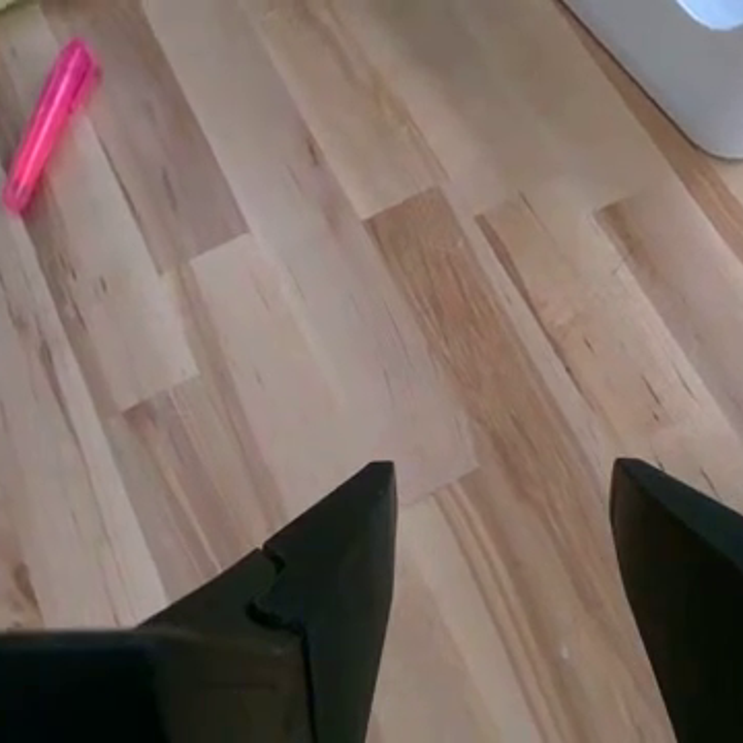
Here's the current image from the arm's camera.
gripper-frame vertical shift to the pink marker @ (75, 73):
up by 7.7 centimetres
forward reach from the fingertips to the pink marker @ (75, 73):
23.9 centimetres
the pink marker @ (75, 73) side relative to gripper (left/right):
left
